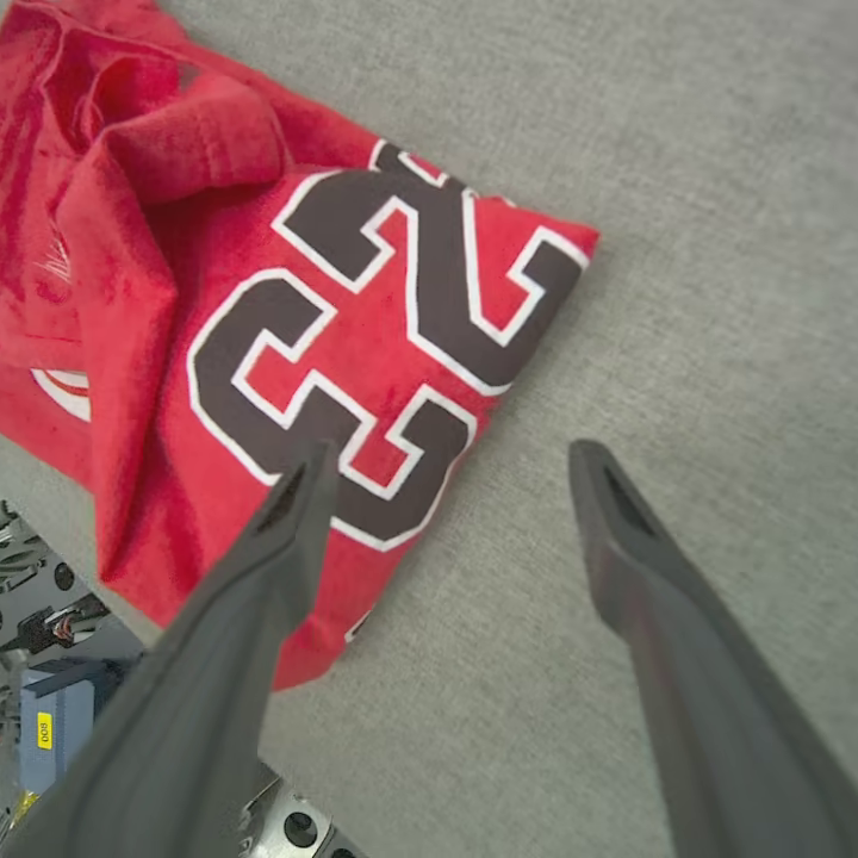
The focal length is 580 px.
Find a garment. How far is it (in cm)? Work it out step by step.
Location: (238, 290)
Opposite edges: (96, 530), (314, 103)
Size in the image = sqrt((314 - 96)^2 + (530 - 103)^2) = 479 px
True size: about 13.6 cm
Distance = focal length * true size / size in the image = 580 * 13.6 / 479 = 16.5 cm
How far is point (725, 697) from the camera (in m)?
0.06
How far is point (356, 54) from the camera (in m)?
0.18
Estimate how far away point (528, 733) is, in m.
0.17
